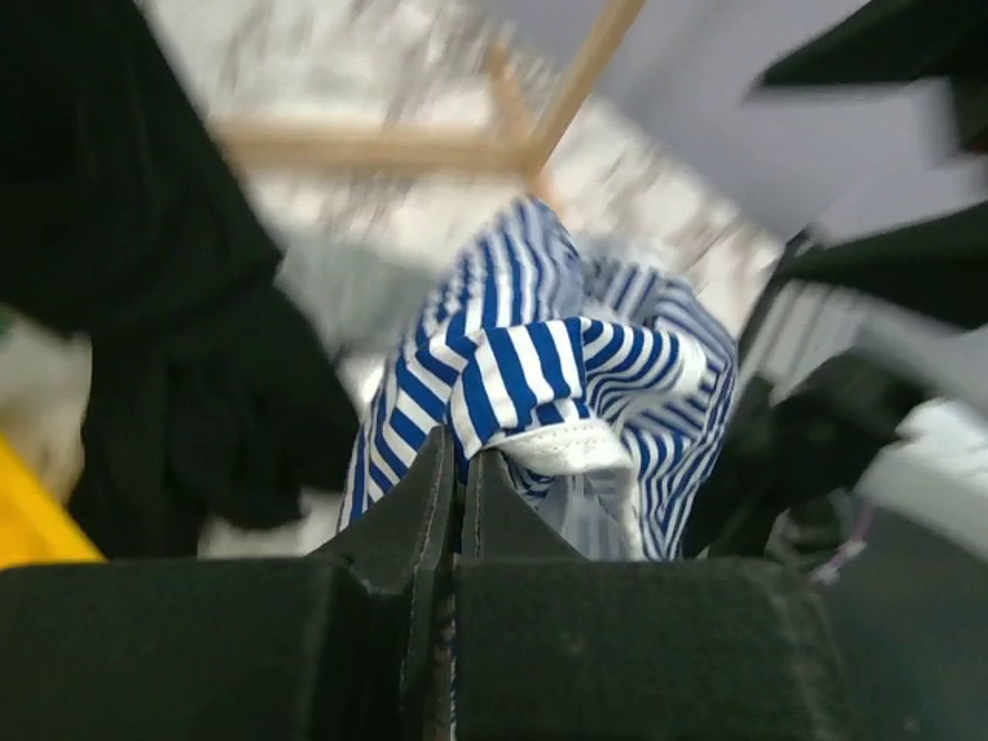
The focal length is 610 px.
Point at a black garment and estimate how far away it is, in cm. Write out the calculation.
Location: (135, 246)
Endpoints: (12, 307), (256, 223)
Apparent span = √((256 - 12)² + (307 - 223)²) = 258 px
True span ≈ 12.4 cm
Distance = focal length · true span / apparent span = 610 · 12.4 / 258 = 29.3 cm
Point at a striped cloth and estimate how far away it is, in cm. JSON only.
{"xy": [575, 412], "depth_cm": 13.2}
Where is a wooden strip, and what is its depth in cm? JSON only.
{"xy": [558, 119], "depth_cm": 48.3}
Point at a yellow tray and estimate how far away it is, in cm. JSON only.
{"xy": [33, 517], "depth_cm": 27.7}
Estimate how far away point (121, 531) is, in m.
0.318
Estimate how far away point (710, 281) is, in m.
0.577
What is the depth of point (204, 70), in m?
0.481
